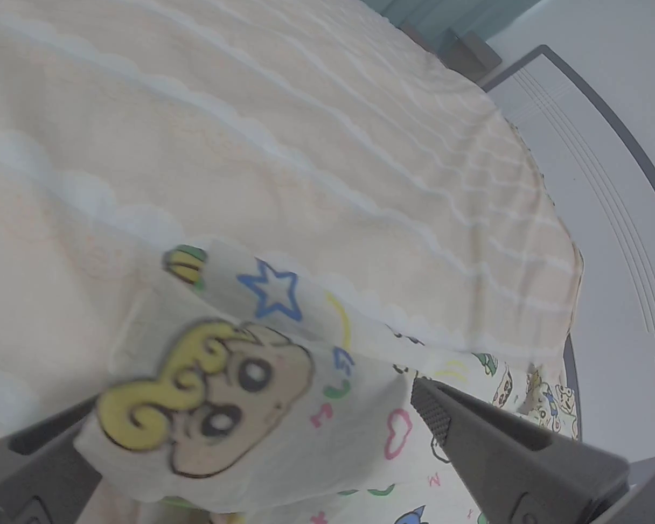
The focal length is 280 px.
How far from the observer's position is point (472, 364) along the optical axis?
18.2cm

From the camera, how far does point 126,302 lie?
0.248ft

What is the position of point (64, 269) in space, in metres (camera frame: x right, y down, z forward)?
(-0.082, 0.003, 0.064)

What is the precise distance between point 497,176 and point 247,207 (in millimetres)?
513

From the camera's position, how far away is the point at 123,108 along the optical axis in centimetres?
9.3

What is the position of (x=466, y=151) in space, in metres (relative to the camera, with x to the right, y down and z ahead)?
(0.241, -0.183, 0.439)

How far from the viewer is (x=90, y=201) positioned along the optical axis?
7.5 centimetres

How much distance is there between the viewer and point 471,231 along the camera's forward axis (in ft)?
1.037

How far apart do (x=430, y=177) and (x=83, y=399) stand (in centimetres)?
32.8

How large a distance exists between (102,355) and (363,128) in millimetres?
247

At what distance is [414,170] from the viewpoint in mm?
273

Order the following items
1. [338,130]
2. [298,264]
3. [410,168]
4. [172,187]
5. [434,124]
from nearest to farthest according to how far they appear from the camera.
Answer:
[172,187] < [298,264] < [338,130] < [410,168] < [434,124]

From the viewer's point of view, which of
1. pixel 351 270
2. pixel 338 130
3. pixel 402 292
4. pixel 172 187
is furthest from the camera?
pixel 338 130

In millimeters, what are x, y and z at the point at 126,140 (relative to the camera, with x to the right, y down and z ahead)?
(-82, -51, 91)

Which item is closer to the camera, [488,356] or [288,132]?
[288,132]

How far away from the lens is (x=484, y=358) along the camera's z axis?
203 millimetres

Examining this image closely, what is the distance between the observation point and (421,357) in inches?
5.74

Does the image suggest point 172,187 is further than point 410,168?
No

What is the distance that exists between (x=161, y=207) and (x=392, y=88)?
0.383m

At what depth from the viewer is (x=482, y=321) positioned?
26.2cm

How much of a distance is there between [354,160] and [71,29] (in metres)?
0.204

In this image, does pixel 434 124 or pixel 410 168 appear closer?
pixel 410 168

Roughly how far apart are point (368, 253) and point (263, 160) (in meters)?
0.082
